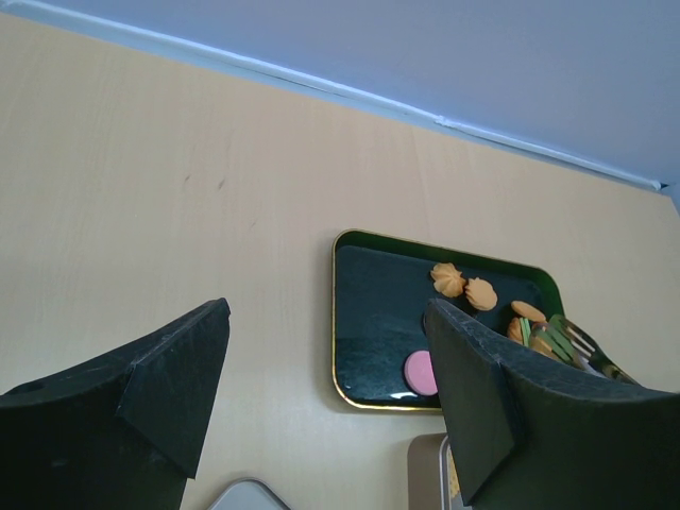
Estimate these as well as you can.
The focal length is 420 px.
Can you tell me the distance from the gripper's fingers to the orange cookie at (523, 308), in centimeters? Number only.
41.4
Can you tell me the distance from the gripper's fingers to the tray at (384, 289), in centimeters? Number only.
30.4
